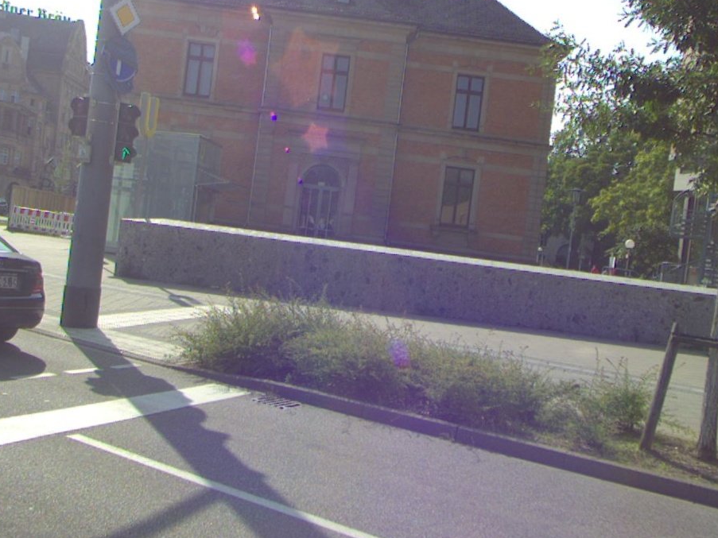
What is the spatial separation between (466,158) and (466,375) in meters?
28.6

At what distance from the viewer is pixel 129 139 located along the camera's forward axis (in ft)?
35.9

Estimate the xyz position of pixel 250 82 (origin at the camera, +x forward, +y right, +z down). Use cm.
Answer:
(3525, -497, -817)

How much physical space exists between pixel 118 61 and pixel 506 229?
2687 centimetres

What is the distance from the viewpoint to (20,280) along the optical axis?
806cm

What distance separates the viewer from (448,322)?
16802 millimetres

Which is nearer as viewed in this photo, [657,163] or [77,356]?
[77,356]

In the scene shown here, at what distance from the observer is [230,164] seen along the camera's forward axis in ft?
116

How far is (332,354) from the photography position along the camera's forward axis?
856 cm

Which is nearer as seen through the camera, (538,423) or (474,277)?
(538,423)

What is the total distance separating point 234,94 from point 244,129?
159 centimetres

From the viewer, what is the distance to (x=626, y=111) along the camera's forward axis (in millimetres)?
7798

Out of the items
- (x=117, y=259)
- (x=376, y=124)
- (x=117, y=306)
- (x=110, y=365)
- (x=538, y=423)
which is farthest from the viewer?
(x=376, y=124)

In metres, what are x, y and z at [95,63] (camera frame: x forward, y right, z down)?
(10.86, -3.71, -2.79)

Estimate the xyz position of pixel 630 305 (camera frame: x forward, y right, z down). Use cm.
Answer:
(1733, 586, 75)

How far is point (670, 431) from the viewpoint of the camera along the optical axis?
337 inches

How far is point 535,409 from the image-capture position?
8097mm

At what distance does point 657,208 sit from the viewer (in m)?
63.3

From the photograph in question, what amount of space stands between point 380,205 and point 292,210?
392cm

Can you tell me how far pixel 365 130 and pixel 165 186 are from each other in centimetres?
1129

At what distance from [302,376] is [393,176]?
1070 inches

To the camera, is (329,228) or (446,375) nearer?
(446,375)

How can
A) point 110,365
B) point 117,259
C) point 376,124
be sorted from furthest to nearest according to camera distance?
1. point 376,124
2. point 117,259
3. point 110,365
